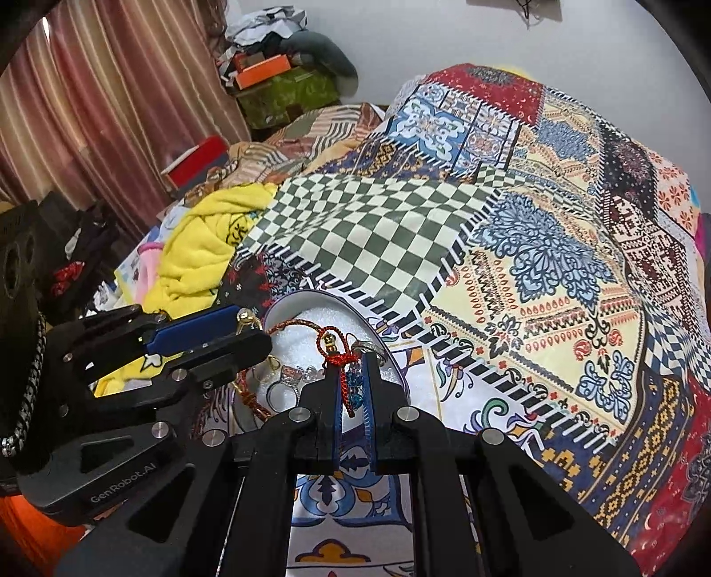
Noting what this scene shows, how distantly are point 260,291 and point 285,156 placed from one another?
2.295ft

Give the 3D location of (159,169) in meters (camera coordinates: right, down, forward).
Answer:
(-1.114, -0.741, 1.233)

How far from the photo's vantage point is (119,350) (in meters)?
0.11

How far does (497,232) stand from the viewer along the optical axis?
174mm

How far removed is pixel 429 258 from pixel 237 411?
0.18 meters

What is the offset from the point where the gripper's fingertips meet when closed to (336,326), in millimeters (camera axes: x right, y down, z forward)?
(-7, -16, 37)

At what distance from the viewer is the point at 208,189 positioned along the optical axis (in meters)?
0.69

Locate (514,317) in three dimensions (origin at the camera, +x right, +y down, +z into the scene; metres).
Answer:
(0.105, 0.015, 0.149)

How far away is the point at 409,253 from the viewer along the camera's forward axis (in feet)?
0.65

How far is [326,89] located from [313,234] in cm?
153.5

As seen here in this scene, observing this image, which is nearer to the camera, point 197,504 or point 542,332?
point 197,504

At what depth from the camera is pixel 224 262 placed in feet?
1.25

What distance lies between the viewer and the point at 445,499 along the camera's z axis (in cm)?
4.5

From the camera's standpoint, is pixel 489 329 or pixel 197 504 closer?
pixel 197 504

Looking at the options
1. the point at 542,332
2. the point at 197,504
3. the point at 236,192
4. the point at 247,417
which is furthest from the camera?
the point at 236,192

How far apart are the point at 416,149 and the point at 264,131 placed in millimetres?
1430

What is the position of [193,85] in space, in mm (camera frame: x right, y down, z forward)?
(-913, -1239, 1082)

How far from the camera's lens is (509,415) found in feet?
0.44

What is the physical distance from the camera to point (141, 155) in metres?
1.08

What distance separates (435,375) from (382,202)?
0.14m

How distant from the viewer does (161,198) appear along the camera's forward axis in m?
1.28

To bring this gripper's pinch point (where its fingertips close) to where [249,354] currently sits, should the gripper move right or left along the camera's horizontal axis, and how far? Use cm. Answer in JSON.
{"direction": "left", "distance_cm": 4.7}

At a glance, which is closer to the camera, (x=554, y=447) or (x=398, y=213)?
(x=554, y=447)

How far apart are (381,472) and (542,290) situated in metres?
0.15

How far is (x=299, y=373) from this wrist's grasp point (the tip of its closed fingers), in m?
0.04

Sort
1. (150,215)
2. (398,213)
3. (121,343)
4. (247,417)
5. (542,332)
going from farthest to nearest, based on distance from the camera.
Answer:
1. (150,215)
2. (398,213)
3. (247,417)
4. (542,332)
5. (121,343)

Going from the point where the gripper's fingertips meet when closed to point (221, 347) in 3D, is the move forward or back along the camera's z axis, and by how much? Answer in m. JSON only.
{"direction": "back", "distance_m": 0.018}
